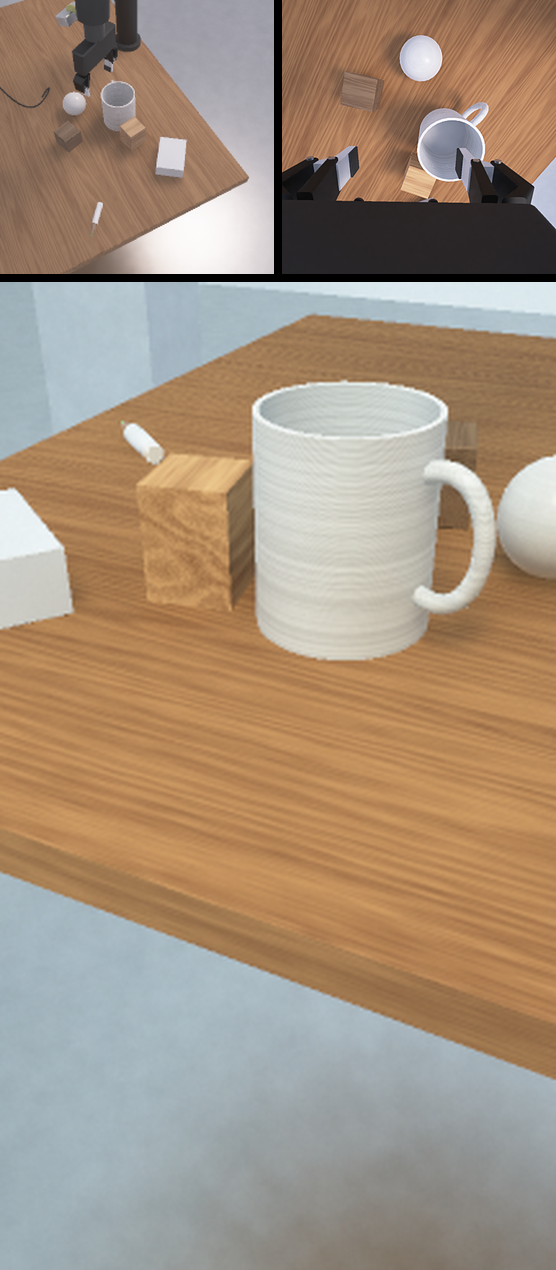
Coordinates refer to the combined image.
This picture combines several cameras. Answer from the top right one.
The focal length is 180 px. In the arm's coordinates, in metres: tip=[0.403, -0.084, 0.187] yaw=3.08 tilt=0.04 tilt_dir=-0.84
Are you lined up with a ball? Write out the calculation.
Ball: pixel (421, 58)
Spot straight below the gripper: (416, 119)
Offset right in the image ≈ 0.007 m
Offset up in the image ≈ 0.100 m
Image right, in the arm's axes = (cos(yaw), sin(yaw)) = (cos(3.08), sin(3.08)) = (-0.998, 0.062)
Image up, in the arm's axes = (-sin(yaw), cos(yaw)) = (-0.062, -0.998)
Move = offset right × image right + offset up × image up = 0.007 × (-0.998, 0.062) + 0.100 × (-0.062, -0.998) = (-0.013, -0.099) m
New position = tip + move = (0.403, -0.084) + (-0.013, -0.099) = (0.390, -0.183) m
Distance to move = √((-0.013)² + (-0.099)²) = 0.100 m
Lined up (within 0.02 m)? 0.100 ≥ 0.02, so no
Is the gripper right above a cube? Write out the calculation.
Cube: pixel (362, 92)
Spot straight below the gripper: (416, 119)
Offset right in the image ≈ -0.085 m
Offset up in the image ≈ 0.051 m
Image right, in the arm's axes = (cos(yaw), sin(yaw)) = (cos(3.08), sin(3.08)) = (-0.998, 0.062)
Image up, in the arm's axes = (-sin(yaw), cos(yaw)) = (-0.062, -0.998)
Move = offset right × image right + offset up × image up = -0.085 × (-0.998, 0.062) + 0.051 × (-0.062, -0.998) = (0.082, -0.056) m
New position = tip + move = (0.403, -0.084) + (0.082, -0.056) = (0.485, -0.140) m
Distance to move = √(0.082² + (-0.056)²) = 0.099 m
Lined up (within 0.02 m)? 0.099 ≥ 0.02, so no
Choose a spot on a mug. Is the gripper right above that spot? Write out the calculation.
Mug: pixel (449, 140)
Spot straight below the gripper: (416, 119)
Offset right in the image ≈ 0.063 m
Offset up in the image ≈ -0.037 m
Image right, in the arm's axes = (cos(yaw), sin(yaw)) = (cos(3.08), sin(3.08)) = (-0.998, 0.062)
Image up, in the arm's axes = (-sin(yaw), cos(yaw)) = (-0.062, -0.998)
Move = offset right × image right + offset up × image up = 0.063 × (-0.998, 0.062) + (-0.037) × (-0.062, -0.998) = (-0.061, 0.041) m
New position = tip + move = (0.403, -0.084) + (-0.061, 0.041) = (0.342, -0.043) m
Distance to move = √((-0.061)² + 0.041²) = 0.073 m
Lined up (within 0.02 m)? 0.073 ≥ 0.02, so no
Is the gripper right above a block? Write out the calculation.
Block: pixel (417, 178)
Spot straight below the gripper: (416, 119)
Offset right in the image ≈ 0.004 m
Offset up in the image ≈ -0.089 m
Image right, in the arm's axes = (cos(yaw), sin(yaw)) = (cos(3.08), sin(3.08)) = (-0.998, 0.062)
Image up, in the arm's axes = (-sin(yaw), cos(yaw)) = (-0.062, -0.998)
Move = offset right × image right + offset up × image up = 0.004 × (-0.998, 0.062) + (-0.089) × (-0.062, -0.998) = (0.002, 0.089) m
New position = tip + move = (0.403, -0.084) + (0.002, 0.089) = (0.405, 0.005) m
Distance to move = √(0.002² + 0.089²) = 0.089 m
Lined up (within 0.02 m)? 0.089 ≥ 0.02, so no
